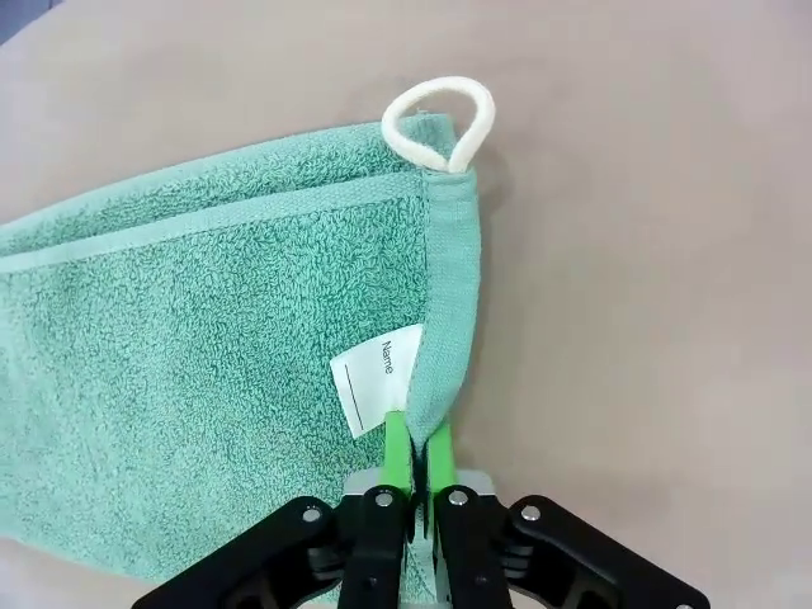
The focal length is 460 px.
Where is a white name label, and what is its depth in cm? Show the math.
Position in the image: (376, 379)
Opposite edges: (371, 339), (397, 407)
Span in pixels = √((397 − 371)² + (407 − 339)²) = 73 px
Actual span ≈ 2.3 cm
Depth = focal length × actual span ÷ span in pixels = 460 × 2.3 ÷ 73 = 14.5 cm
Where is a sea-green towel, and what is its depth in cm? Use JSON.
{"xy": [192, 317], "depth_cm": 14.2}
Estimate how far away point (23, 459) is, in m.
0.161
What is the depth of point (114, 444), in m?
0.154
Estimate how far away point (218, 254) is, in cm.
13.8
